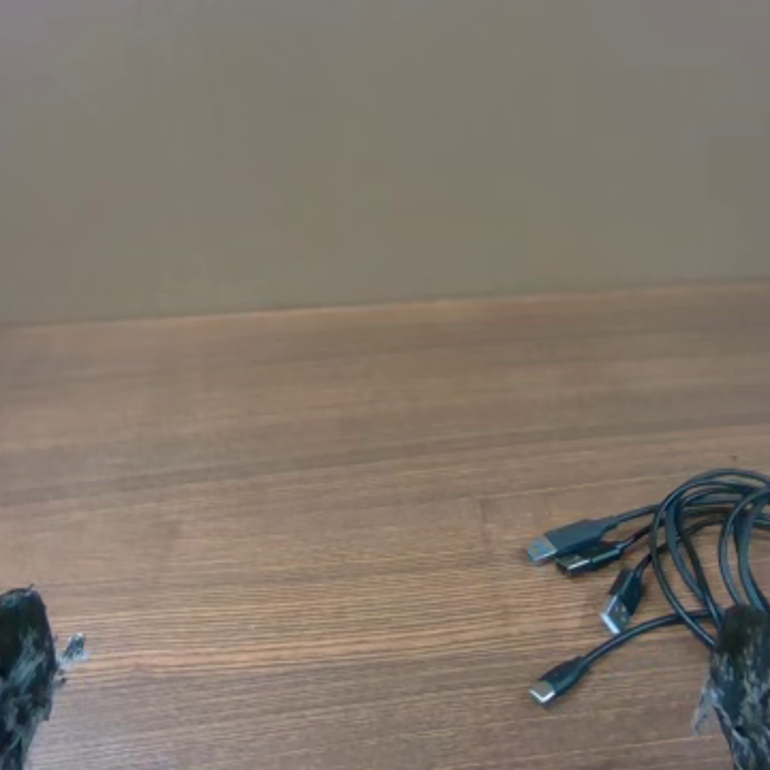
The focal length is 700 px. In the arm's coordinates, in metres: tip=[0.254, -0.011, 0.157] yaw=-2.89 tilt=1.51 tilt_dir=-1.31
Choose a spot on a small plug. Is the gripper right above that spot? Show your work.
Small plug: at (627, 589)
Going straight down, the gripper lands: below the picture
Offset right in the picture ≈ 0.101 m
Offset up in the picture ≈ 0.165 m
Picture right, in the arm's axes = (cos(yaw), sin(yaw)) = (cos(-2.89), sin(-2.89)) = (-0.969, -0.249)
Picture up, in the arm's axes = (-sin(yaw), cos(yaw)) = (0.249, -0.969)
Move = offset right × picture right + offset up × picture up = 0.101 × (-0.969, -0.249) + 0.165 × (0.249, -0.969) = (-0.057, -0.185) m
Goal = tip + move = (0.254, -0.011) + (-0.057, -0.185) = (0.197, -0.196) m
Distance to move = √((-0.057)² + (-0.185)²) = 0.194 m
Lined up (within 0.02 m)? 0.194 ≥ 0.02, so no
